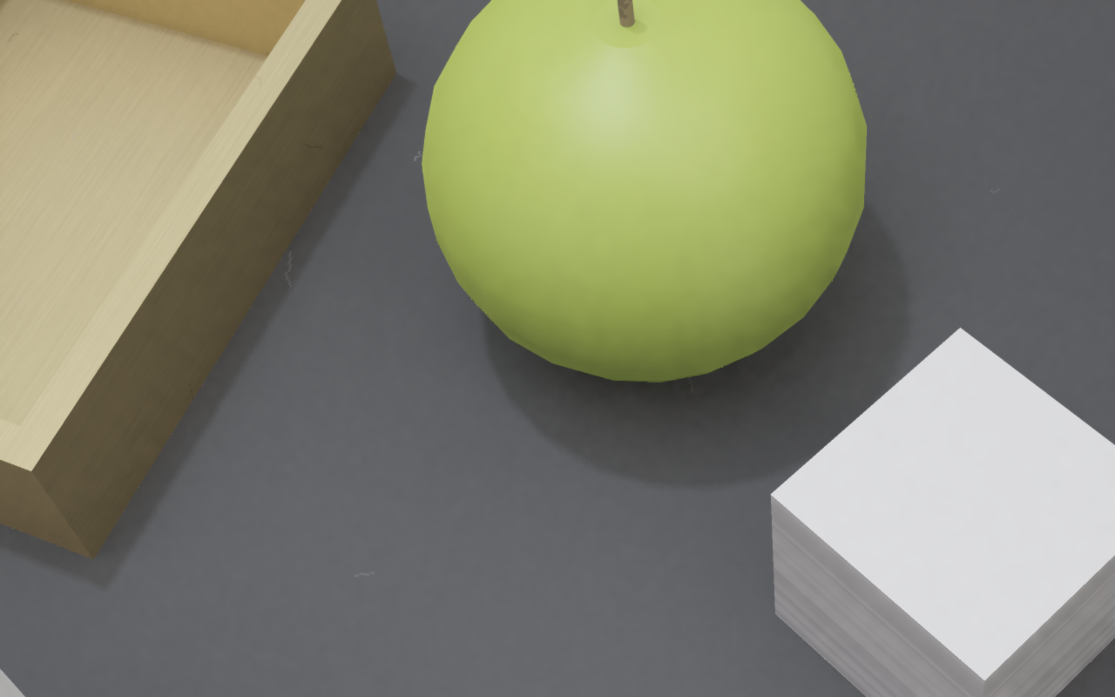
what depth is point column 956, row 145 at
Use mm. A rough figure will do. Point column 956, row 145 has a depth from the camera of 378 mm.
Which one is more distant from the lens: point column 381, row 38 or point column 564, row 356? Of the two, point column 381, row 38 and point column 564, row 356, the farther is point column 381, row 38.
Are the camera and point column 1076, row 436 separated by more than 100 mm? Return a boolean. true
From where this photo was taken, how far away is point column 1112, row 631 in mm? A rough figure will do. The range from the camera to point column 1112, row 631 is 312 mm.
